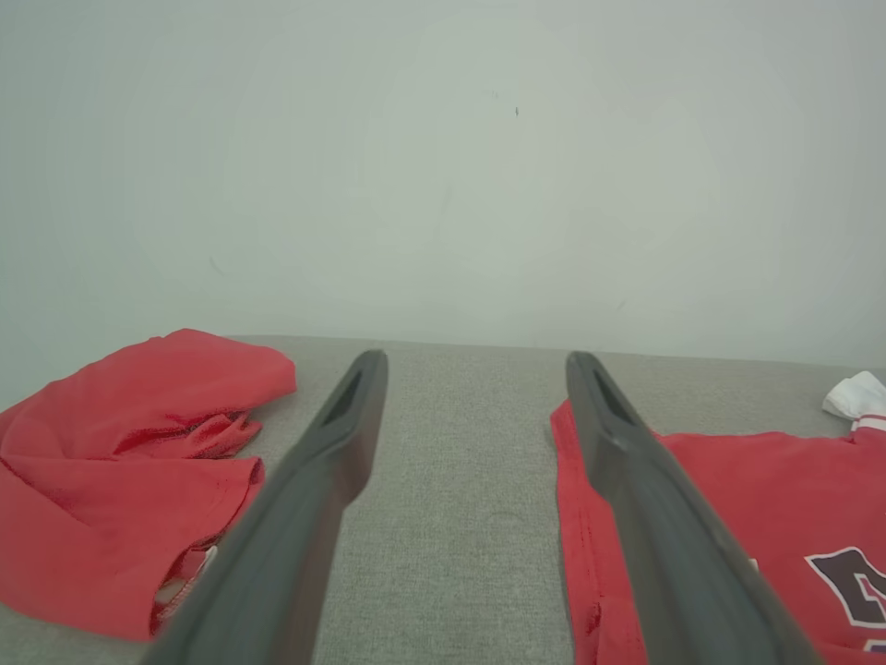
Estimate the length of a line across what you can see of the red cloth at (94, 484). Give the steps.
Real size ≈ 22.5 cm
Opposite edges: (6, 605), (206, 334)
Apparent size = √((206 - 6)² + (605 - 334)²) = 337 px
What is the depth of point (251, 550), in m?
0.060
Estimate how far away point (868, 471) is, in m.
0.315
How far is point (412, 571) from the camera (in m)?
0.235
